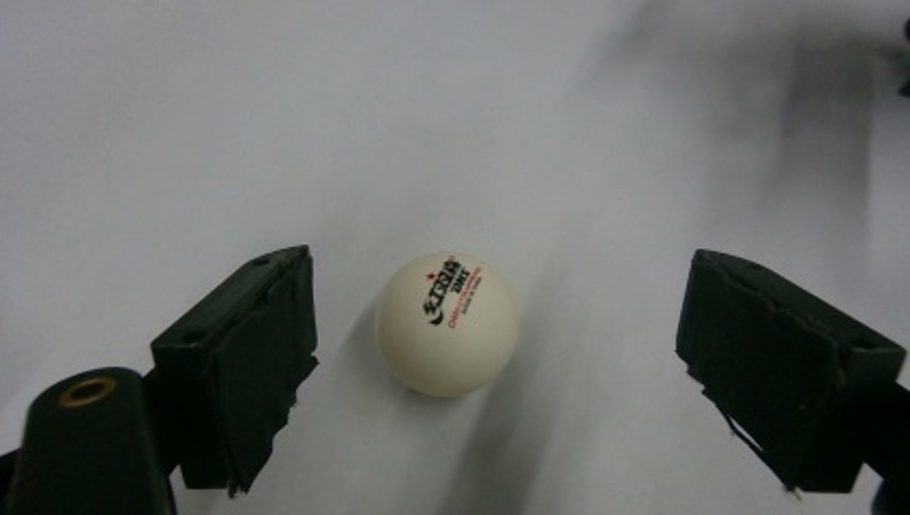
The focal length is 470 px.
At what distance from the camera does the white table tennis ball at (447, 307) appear, in millimeters? Answer: 115
Would a 80 mm slot accommodate the white table tennis ball at (447, 307) widthwise? Write 1 for yes and 0 for no. Answer: 1
